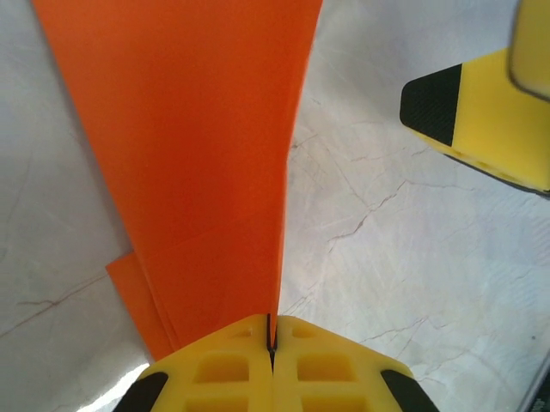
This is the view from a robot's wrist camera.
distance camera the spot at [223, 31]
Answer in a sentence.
The distance from the camera to the spot at [223, 31] is 114 millimetres.
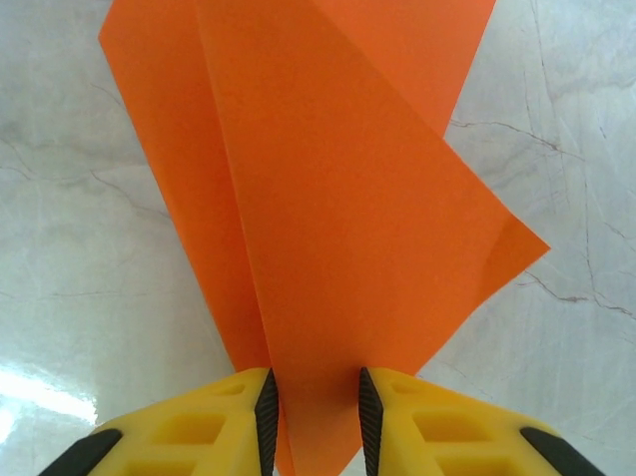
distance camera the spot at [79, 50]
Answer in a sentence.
The distance from the camera to the spot at [79, 50] is 93 millimetres.
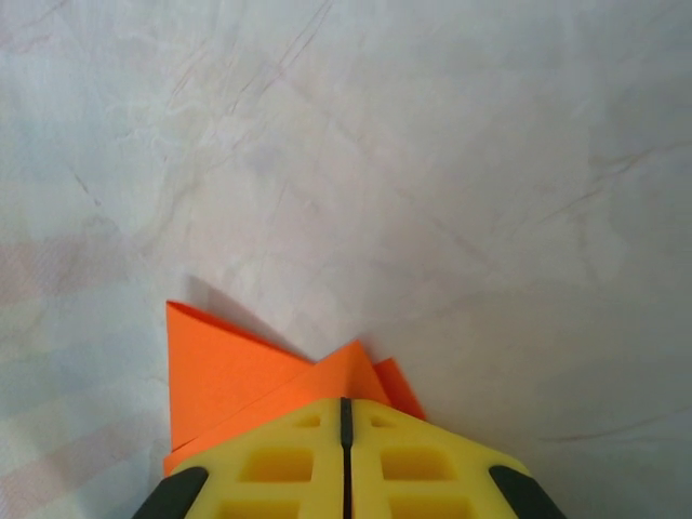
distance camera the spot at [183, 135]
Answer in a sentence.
The distance from the camera to the spot at [183, 135] is 112 millimetres.
